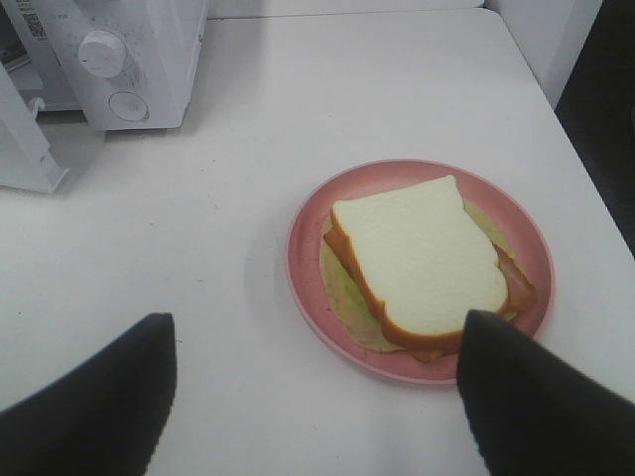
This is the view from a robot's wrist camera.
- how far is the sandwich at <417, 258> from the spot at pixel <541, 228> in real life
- 150 mm
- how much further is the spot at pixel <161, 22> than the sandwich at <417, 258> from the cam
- 87 mm
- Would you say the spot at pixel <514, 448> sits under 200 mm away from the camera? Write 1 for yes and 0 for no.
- 1
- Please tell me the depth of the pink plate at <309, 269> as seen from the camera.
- 408 mm
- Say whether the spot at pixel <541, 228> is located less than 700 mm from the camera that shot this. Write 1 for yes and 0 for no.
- 1
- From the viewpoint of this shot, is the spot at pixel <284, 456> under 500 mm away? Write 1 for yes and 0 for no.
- 1
